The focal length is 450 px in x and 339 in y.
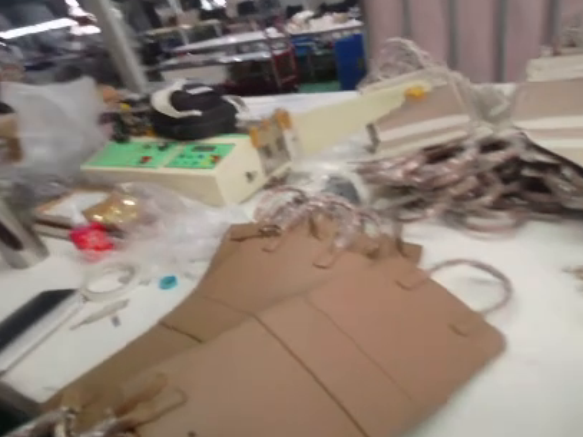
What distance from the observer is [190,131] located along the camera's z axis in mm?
969

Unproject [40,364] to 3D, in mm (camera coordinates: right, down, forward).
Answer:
(-335, 257, 624)

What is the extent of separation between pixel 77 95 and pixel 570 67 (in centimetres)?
96.7

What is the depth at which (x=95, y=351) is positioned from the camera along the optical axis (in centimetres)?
64.4

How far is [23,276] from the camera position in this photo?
2.847 feet

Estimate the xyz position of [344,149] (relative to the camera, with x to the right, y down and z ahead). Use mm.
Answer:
(123, -218, 1039)

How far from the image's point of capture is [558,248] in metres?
0.669

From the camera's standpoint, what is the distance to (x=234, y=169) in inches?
35.63

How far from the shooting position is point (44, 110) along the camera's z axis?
0.972 meters

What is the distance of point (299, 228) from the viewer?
2.114 ft

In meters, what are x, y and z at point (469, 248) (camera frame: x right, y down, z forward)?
(0.264, 0.055, 0.683)

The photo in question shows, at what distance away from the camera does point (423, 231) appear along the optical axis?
73.1 centimetres

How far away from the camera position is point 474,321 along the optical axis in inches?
21.16
